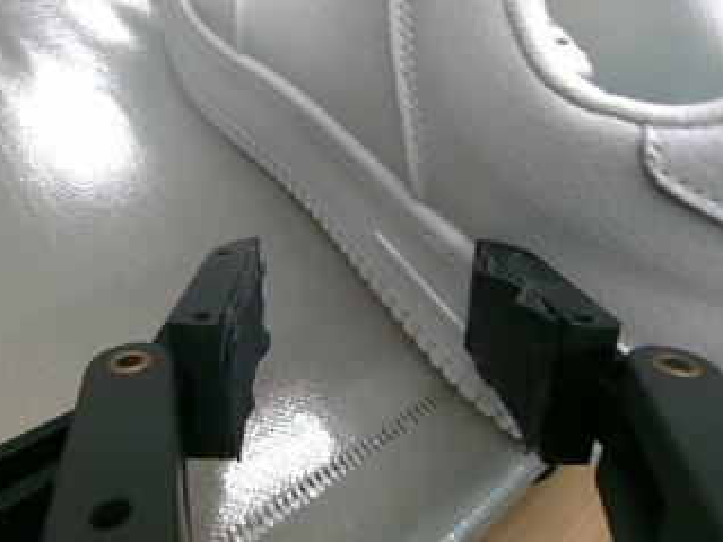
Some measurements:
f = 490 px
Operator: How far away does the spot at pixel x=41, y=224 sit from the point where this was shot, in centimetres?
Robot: 13 centimetres, roughly.
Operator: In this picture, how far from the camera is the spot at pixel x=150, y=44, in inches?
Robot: Estimated at 7 inches.
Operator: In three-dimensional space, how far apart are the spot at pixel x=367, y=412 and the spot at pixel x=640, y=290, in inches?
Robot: It's about 3 inches.
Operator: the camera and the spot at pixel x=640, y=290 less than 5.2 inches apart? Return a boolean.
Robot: True
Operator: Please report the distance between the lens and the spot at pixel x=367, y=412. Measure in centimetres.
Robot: Its depth is about 12 centimetres.
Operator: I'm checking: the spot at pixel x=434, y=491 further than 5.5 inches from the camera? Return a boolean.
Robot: False
